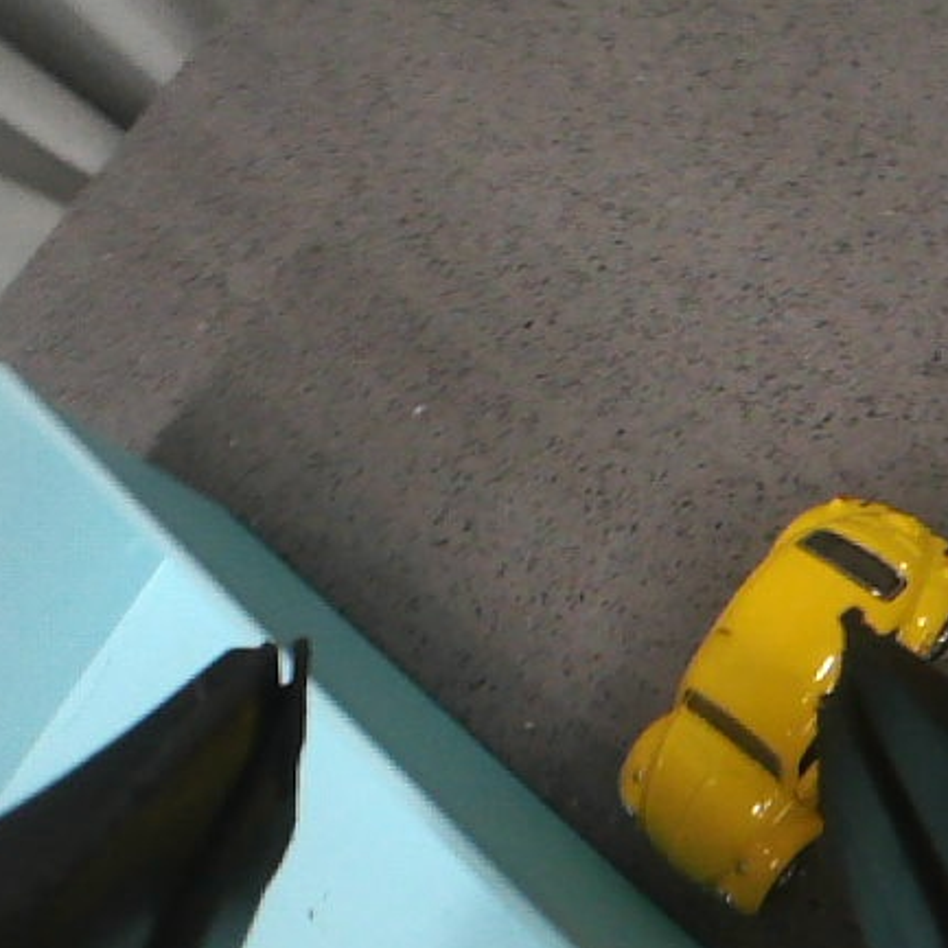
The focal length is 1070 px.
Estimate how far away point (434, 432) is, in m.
0.374
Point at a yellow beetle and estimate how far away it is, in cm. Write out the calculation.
Position in the image: (717, 782)
Edges: (675, 864), (910, 516)
Size in the image = √((910 − 675)² + (864 − 516)²) = 420 px
True size ≈ 10.1 cm
Distance from the camera = focal length × true size / size in the image = 1070 × 10.1 / 420 = 25.7 cm
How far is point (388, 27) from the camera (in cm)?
46.6
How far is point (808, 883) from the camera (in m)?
0.269
